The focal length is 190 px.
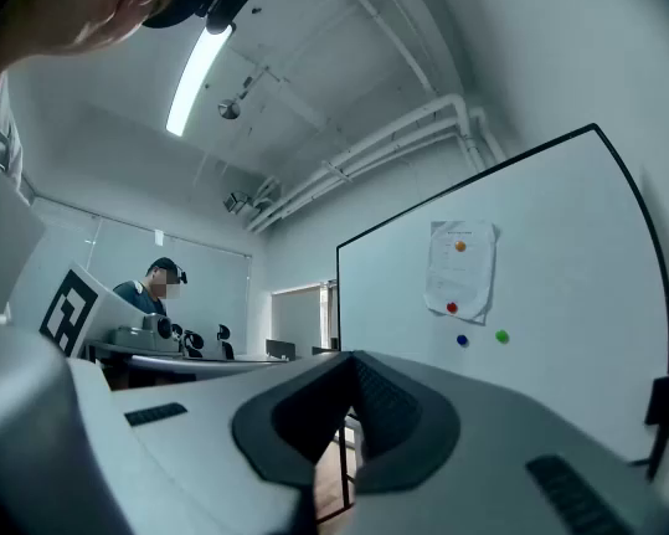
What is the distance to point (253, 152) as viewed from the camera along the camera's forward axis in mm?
2542

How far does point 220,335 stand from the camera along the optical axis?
2.04 m

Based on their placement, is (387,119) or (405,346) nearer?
(405,346)

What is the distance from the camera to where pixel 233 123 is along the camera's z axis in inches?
80.54

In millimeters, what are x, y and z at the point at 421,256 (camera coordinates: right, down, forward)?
(300, -38, 608)

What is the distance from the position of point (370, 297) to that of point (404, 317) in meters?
0.19

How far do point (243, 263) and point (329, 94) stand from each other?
2688mm

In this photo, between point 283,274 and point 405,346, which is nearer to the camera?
point 405,346

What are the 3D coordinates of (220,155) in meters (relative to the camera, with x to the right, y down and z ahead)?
(-1.874, -1.785, 2.543)

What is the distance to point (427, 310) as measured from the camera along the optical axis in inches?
21.99

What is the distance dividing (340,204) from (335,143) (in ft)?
2.92

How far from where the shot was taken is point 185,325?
2179 mm

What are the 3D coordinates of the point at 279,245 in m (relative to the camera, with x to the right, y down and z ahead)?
(-0.921, -0.373, 3.104)

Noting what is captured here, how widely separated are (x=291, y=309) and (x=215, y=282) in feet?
4.00

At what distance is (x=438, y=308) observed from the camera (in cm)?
52.4

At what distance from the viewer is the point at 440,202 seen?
568 millimetres

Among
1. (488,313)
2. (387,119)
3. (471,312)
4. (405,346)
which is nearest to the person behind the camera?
(488,313)

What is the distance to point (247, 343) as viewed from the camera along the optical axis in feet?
8.86

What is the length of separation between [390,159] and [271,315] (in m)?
2.83

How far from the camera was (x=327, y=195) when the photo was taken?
8.099 feet

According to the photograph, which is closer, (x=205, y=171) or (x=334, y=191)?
(x=334, y=191)

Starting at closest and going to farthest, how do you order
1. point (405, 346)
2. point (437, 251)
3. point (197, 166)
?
1. point (437, 251)
2. point (405, 346)
3. point (197, 166)

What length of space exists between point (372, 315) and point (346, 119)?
2.35 metres
